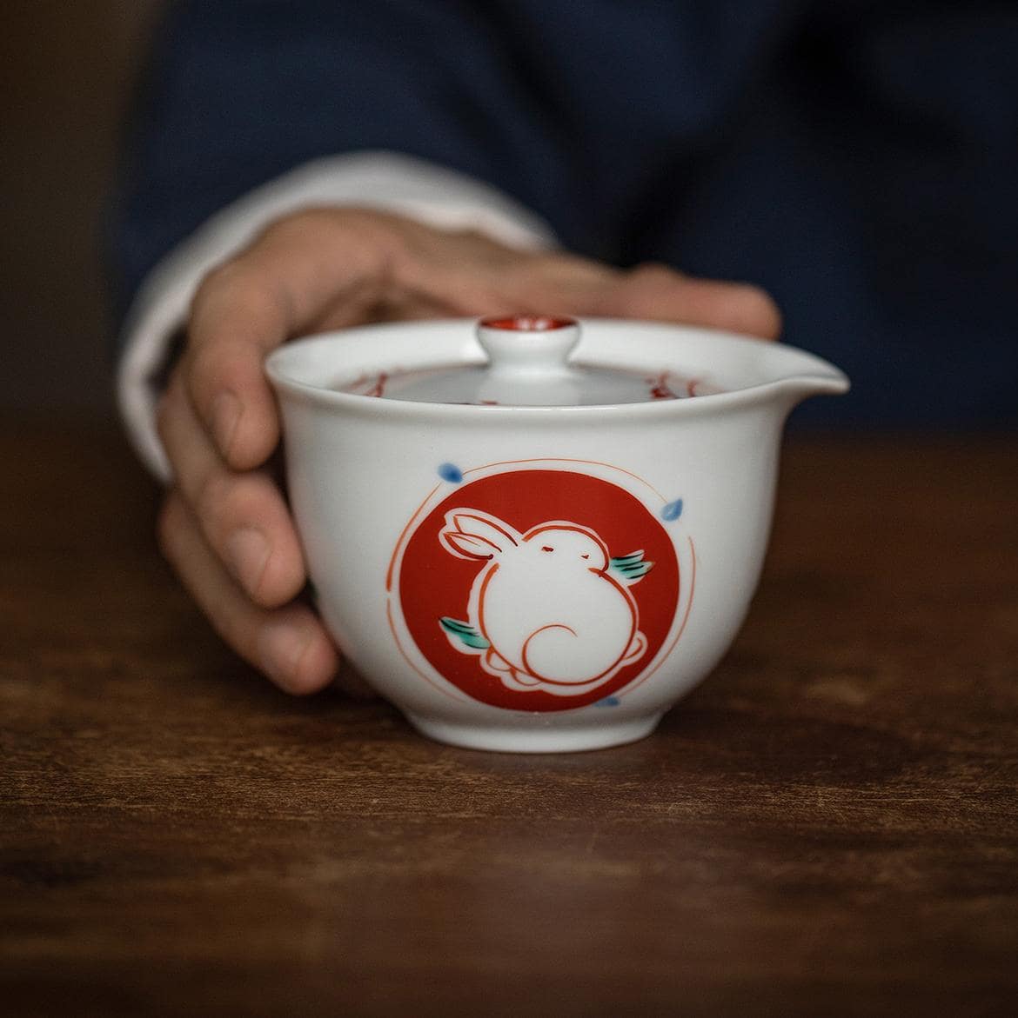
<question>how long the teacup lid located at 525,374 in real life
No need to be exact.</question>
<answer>3 inches</answer>
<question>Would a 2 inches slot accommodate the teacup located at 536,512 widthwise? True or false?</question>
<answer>False</answer>
